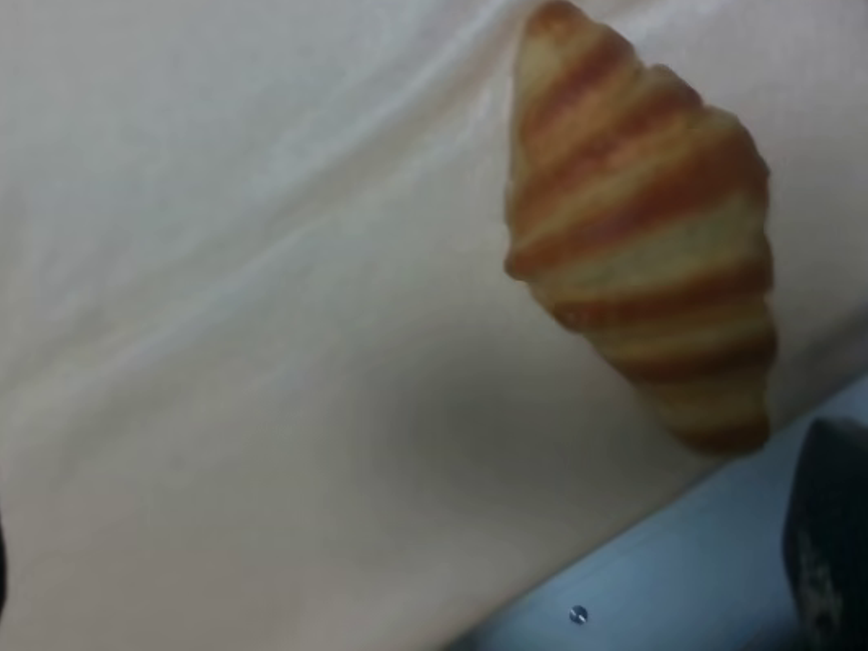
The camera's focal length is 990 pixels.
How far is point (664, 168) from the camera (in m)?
0.291
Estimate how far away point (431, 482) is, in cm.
33.6
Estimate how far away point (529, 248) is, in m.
0.312
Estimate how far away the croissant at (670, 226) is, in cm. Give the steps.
Actual size ≈ 7.6 cm
Endpoints: (509, 226), (764, 226)
Size in the image = 764 − 509 = 255 px
Depth = focal length × actual size ÷ size in the image = 990 × 7.6 ÷ 255 = 29.5 cm
